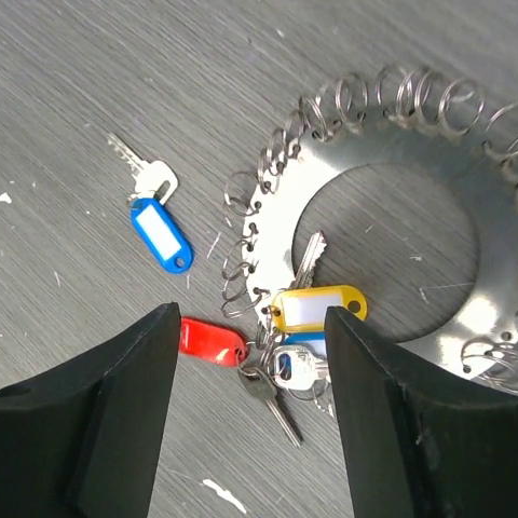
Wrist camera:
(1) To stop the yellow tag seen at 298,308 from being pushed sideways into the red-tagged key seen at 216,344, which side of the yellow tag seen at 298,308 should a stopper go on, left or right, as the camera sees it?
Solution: left
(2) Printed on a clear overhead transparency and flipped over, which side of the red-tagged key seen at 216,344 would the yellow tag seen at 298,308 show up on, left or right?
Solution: left
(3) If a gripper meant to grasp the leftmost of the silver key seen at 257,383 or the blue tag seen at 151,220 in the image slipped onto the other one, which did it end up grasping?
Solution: the silver key
